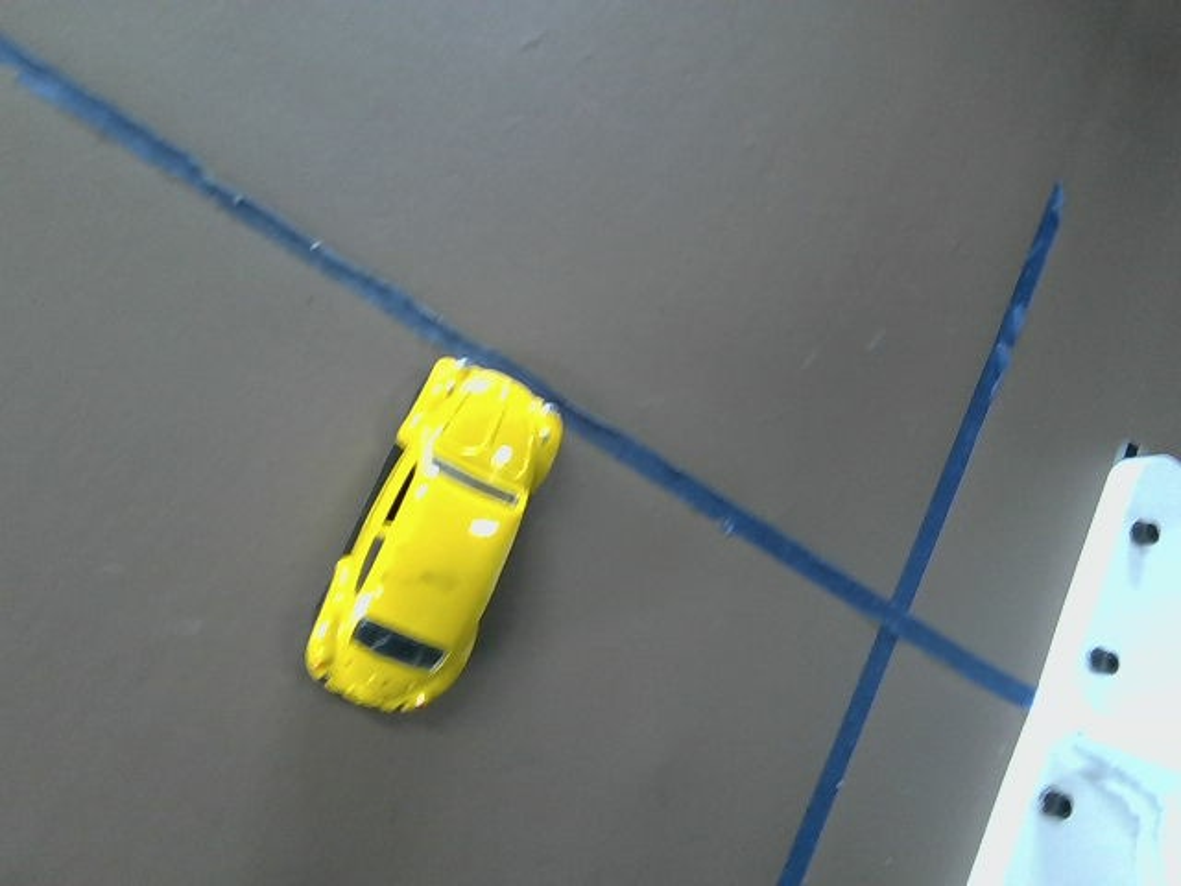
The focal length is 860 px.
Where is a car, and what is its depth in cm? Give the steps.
Pixel: (412, 586)
Edge pixels: (363, 704), (504, 375)
Apparent span = √((504 − 363)² + (704 − 375)²) = 358 px
True span ≈ 10.8 cm
Distance from the camera = focal length × true span / apparent span = 860 × 10.8 / 358 = 25.9 cm
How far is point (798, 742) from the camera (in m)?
0.322
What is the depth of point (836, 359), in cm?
34.1
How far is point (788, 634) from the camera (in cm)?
32.4
